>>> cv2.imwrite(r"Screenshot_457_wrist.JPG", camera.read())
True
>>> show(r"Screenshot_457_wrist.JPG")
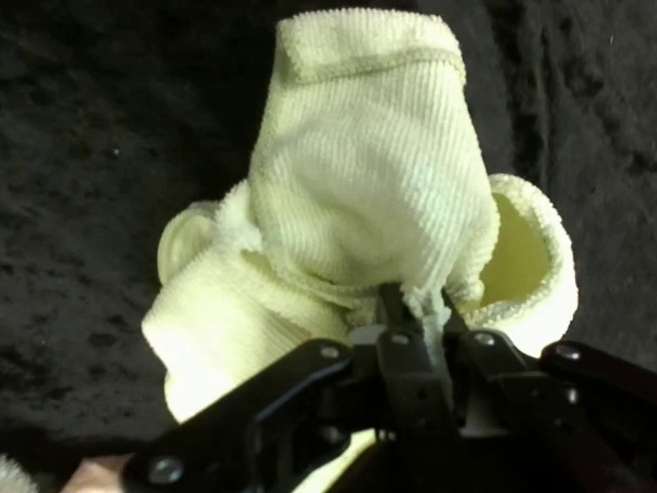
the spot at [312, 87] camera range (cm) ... 16.3
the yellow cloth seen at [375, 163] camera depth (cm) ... 15.2
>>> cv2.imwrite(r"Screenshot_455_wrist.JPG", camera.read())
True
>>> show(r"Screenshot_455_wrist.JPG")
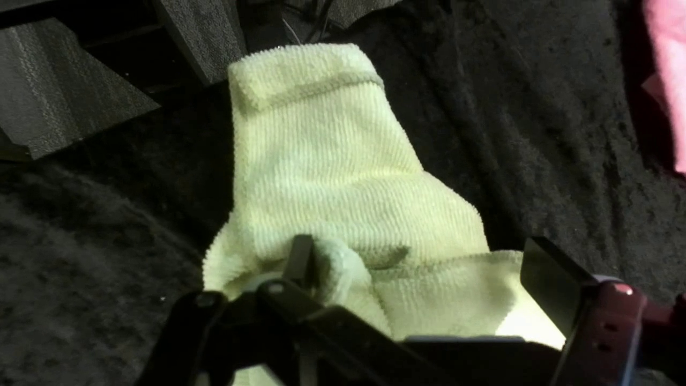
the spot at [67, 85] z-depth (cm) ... 100.3
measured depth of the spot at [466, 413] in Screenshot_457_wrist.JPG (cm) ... 12.5
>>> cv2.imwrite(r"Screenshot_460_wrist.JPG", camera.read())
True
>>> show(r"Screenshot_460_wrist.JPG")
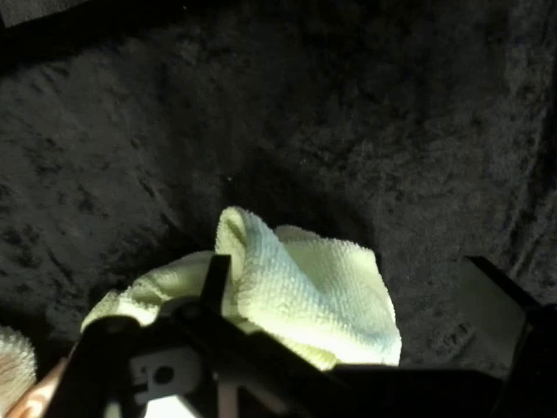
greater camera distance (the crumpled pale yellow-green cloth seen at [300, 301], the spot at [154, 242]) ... spot at [154, 242]
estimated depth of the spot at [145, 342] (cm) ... 10.8
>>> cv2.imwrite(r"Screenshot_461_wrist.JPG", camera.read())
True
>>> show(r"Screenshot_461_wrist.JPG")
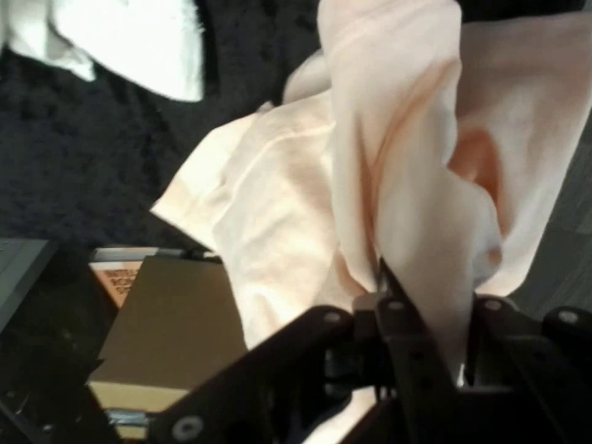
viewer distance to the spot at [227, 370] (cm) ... 10.0
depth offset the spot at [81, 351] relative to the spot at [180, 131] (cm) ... 119.2
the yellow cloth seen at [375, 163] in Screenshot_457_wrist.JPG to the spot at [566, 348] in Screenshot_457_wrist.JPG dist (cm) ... 7.2
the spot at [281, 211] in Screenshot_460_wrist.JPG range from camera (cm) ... 23.0
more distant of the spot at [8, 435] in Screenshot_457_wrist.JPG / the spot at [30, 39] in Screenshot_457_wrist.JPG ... spot at [8, 435] in Screenshot_457_wrist.JPG
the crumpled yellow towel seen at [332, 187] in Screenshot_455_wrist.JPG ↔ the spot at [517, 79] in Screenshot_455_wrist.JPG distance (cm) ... 11.2
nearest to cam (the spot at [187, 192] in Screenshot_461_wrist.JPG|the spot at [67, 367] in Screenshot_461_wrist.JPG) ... spot at [187, 192] in Screenshot_461_wrist.JPG
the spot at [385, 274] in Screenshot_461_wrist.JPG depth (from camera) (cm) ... 14.7
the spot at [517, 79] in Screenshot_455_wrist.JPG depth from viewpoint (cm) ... 20.0
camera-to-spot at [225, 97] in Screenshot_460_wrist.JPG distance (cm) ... 19.4
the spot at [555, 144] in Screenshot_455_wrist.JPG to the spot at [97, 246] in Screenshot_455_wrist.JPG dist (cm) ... 22.6
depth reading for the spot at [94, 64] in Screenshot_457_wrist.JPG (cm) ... 17.9
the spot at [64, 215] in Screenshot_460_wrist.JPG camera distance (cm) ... 21.8
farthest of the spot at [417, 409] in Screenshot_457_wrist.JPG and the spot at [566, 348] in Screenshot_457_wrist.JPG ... spot at [566, 348] in Screenshot_457_wrist.JPG
